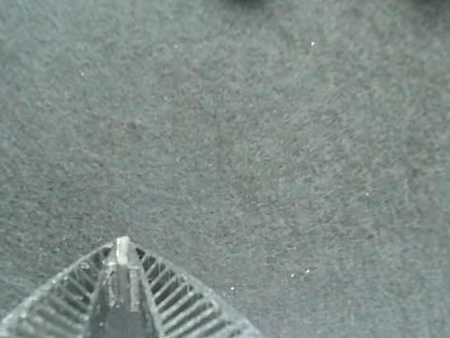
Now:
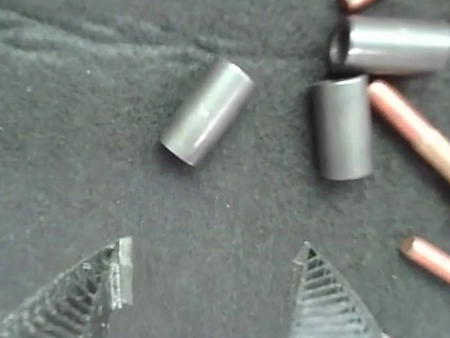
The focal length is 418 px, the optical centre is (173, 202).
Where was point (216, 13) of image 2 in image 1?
out of view
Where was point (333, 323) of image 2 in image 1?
moved
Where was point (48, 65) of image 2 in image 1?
out of view
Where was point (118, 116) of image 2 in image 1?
out of view
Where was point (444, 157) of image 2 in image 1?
out of view
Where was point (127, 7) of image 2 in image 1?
out of view
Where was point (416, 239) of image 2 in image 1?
out of view
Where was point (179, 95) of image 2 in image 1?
out of view
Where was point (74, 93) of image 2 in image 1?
out of view
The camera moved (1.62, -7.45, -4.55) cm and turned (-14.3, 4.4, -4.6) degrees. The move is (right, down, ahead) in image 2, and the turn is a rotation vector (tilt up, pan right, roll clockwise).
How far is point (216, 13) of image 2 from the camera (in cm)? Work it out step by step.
In image 1: out of view, so can't triangulate
Estimated depth ≈ 14.1 cm
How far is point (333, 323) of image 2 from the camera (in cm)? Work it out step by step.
In image 1: it moved, so can't triangulate
Estimated depth ≈ 9.5 cm
